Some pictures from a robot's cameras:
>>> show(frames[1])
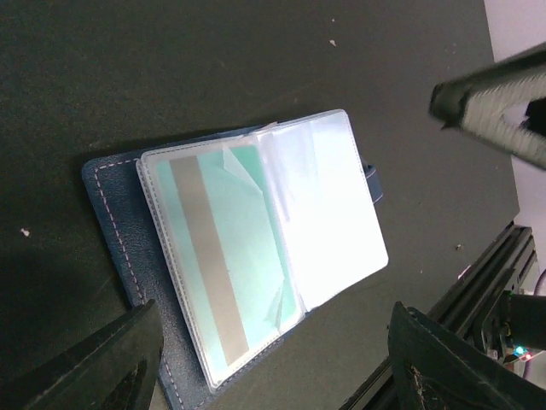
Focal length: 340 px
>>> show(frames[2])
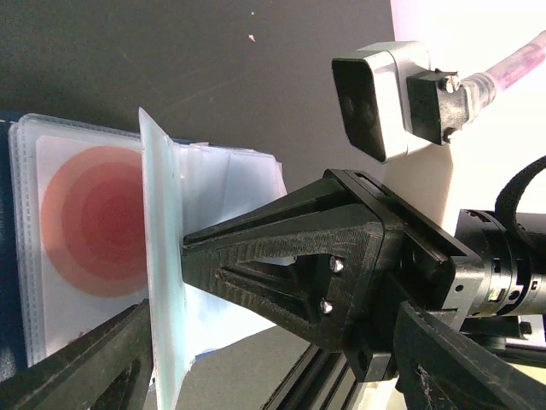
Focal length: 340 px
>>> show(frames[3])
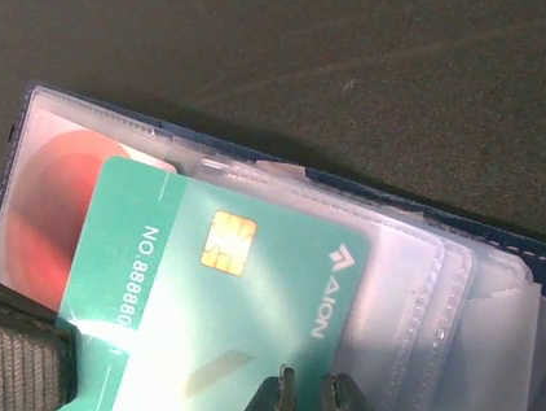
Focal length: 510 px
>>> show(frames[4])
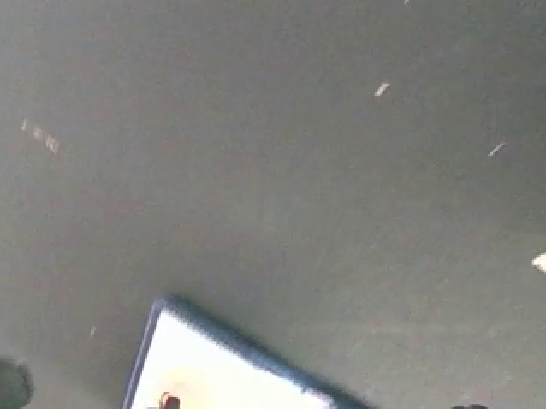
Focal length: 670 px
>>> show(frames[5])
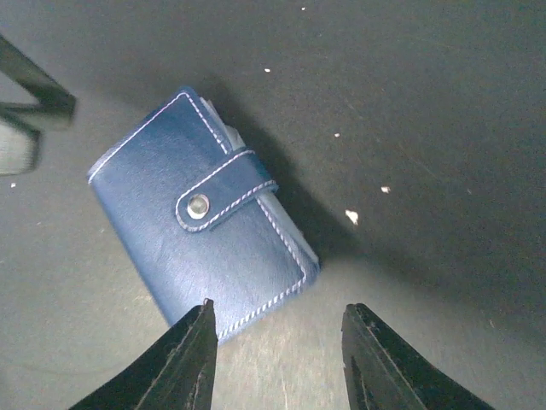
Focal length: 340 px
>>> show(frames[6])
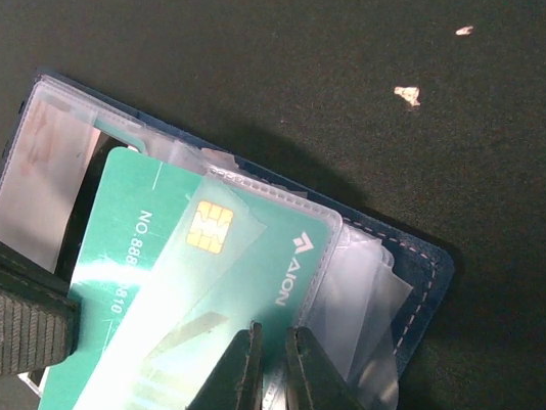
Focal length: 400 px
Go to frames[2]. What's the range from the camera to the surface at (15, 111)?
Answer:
10.3 cm
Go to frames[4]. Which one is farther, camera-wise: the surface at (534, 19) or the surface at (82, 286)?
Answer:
the surface at (82, 286)
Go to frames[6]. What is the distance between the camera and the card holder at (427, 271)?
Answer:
9.2 cm
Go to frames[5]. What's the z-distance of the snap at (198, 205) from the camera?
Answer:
14.2 cm
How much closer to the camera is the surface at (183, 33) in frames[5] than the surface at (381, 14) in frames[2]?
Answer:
36.0 cm
